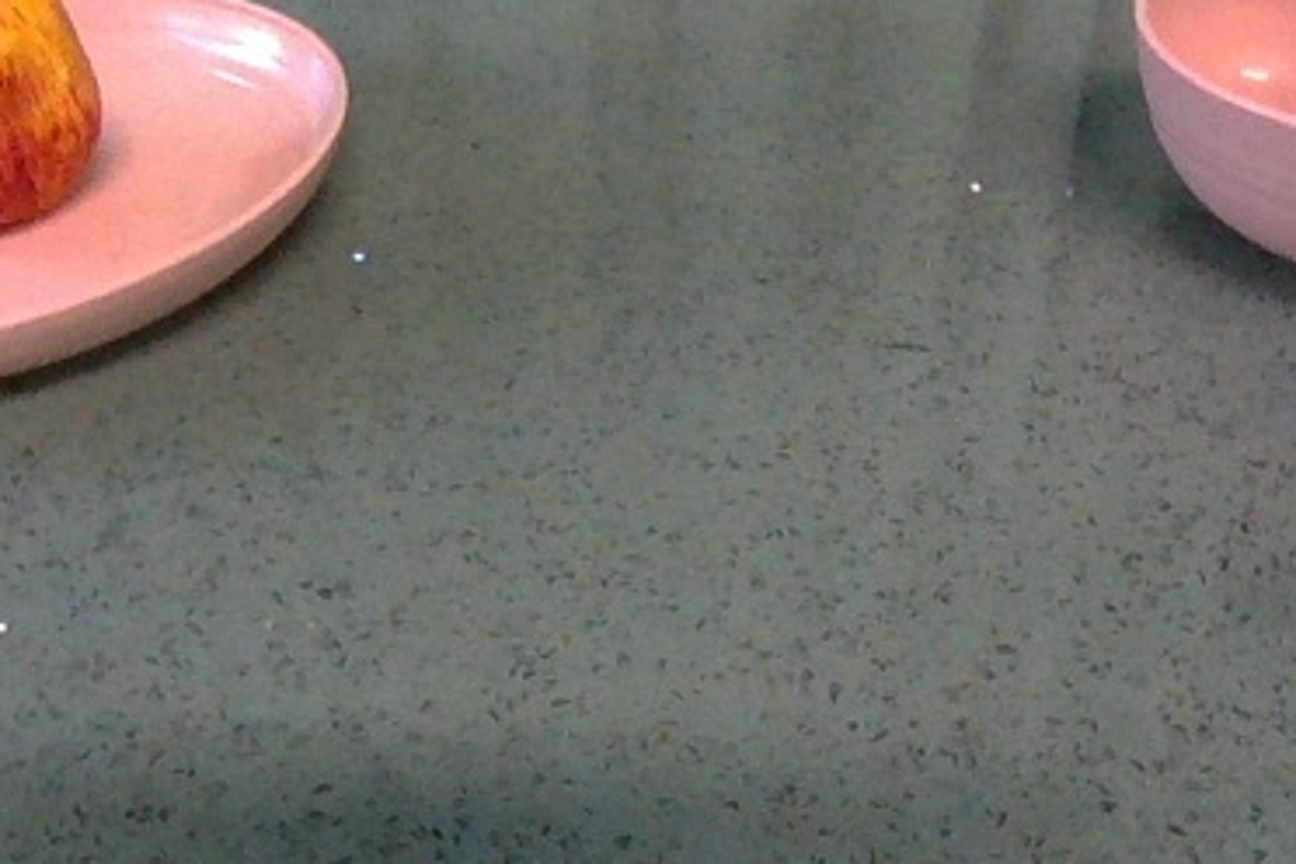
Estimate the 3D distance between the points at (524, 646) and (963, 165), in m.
0.210
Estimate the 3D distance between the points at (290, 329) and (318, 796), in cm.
13.3
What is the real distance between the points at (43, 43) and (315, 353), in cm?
10.3
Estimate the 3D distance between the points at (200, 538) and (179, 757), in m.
0.052
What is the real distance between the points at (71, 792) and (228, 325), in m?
0.127
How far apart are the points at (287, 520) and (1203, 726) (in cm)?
17.4
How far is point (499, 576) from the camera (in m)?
0.261
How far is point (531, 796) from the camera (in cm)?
22.2
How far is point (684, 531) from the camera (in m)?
0.270
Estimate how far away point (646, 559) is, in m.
0.264
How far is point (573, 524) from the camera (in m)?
0.272
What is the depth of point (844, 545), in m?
0.268
